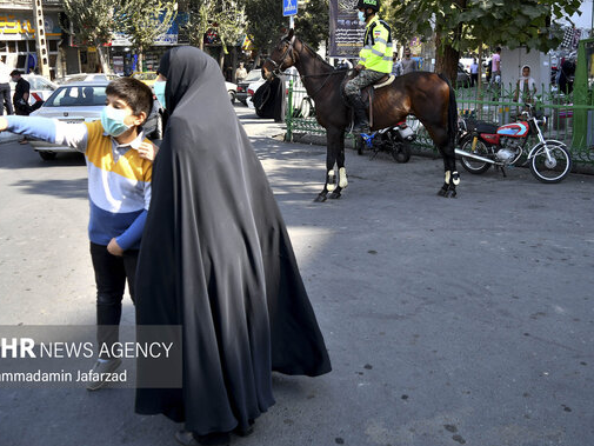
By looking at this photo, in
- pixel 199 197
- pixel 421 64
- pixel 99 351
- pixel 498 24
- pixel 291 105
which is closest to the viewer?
pixel 199 197

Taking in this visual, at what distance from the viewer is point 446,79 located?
940 centimetres

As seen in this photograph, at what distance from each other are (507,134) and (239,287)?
8320mm

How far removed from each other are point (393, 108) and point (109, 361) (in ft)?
21.8

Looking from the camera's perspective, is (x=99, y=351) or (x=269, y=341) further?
(x=99, y=351)

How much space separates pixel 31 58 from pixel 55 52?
324 inches

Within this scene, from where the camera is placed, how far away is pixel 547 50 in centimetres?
1153

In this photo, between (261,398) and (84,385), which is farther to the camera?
(84,385)

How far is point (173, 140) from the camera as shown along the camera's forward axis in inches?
112

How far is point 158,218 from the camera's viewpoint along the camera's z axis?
2953mm

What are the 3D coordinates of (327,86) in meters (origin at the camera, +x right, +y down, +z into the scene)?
(0.43, -1.94, 9.45)

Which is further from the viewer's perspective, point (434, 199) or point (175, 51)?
point (434, 199)

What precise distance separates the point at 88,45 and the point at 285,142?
2481 cm

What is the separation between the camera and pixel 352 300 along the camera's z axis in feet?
17.1

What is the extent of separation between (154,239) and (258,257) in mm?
488

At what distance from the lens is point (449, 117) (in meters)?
9.44

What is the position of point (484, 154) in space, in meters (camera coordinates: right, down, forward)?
(3.01, -1.10, 10.76)

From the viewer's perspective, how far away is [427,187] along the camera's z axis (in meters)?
9.90

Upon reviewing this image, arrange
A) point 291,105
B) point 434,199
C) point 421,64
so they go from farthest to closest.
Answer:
point 421,64 → point 291,105 → point 434,199

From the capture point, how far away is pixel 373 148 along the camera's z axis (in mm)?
12559

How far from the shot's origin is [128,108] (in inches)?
130

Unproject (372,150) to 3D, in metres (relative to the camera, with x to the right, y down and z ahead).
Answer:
(1.45, -1.41, 12.86)

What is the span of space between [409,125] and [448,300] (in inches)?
321
